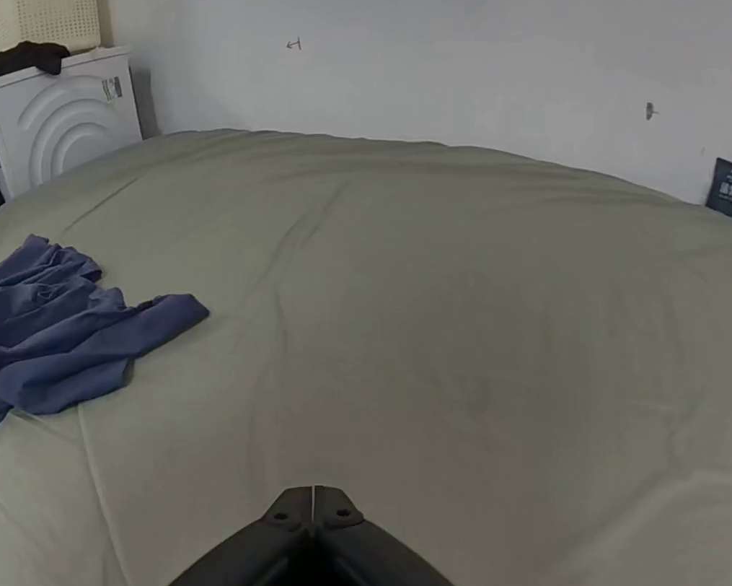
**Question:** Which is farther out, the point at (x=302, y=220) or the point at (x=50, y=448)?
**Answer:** the point at (x=302, y=220)

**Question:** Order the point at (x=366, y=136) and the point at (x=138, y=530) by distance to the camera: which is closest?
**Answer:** the point at (x=138, y=530)

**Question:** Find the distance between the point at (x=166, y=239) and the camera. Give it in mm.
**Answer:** 524 millimeters

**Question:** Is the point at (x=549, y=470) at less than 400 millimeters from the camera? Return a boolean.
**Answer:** true

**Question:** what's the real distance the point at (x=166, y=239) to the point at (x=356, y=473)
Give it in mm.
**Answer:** 433 millimeters

